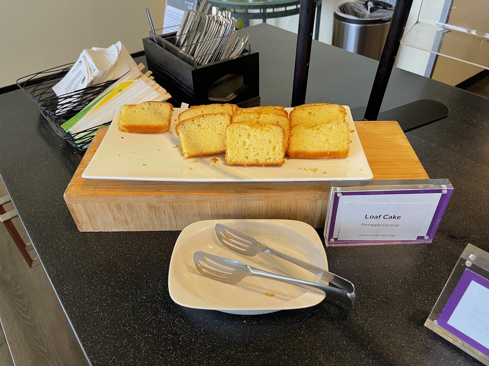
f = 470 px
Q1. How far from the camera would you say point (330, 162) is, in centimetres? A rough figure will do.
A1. Around 64 cm.

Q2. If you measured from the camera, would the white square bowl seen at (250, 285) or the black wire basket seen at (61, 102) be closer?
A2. The nearer one is the white square bowl.

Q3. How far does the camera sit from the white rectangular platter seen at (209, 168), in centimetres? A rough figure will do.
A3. 64 cm.

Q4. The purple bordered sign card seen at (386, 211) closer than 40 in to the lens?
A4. Yep.

